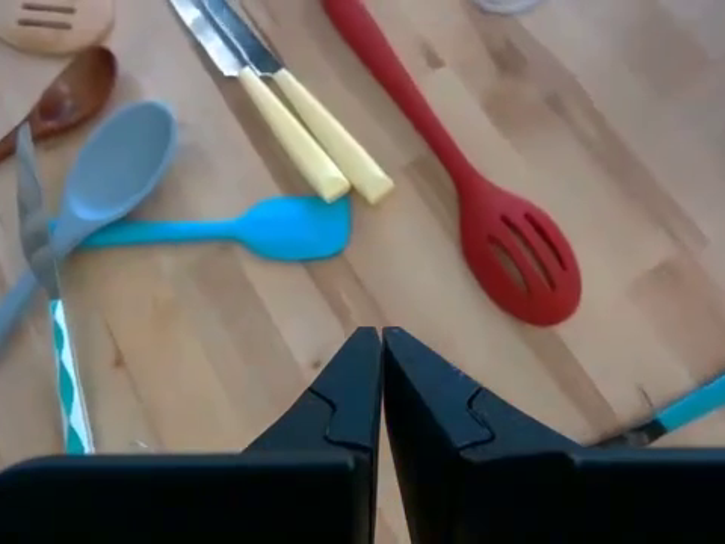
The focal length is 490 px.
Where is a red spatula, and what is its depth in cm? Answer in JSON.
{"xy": [514, 239], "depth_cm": 27.0}
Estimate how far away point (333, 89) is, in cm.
31.5
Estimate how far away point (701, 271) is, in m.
0.268
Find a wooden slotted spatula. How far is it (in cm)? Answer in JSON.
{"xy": [50, 27], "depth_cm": 33.9}
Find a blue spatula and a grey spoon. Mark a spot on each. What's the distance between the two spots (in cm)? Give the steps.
Blue spatula: pixel (295, 227), depth ~ 29.1 cm
Grey spoon: pixel (124, 157), depth ~ 29.7 cm
Difference in the image plane ~ 11.3 cm
Depth difference = 29.7 - 29.1 = 0.6 cm
Distance = sqrt(difference in the image plane**2 + depth difference**2) = sqrt(11.3**2 + 0.6**2) = 11.3 cm
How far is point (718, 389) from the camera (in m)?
0.252
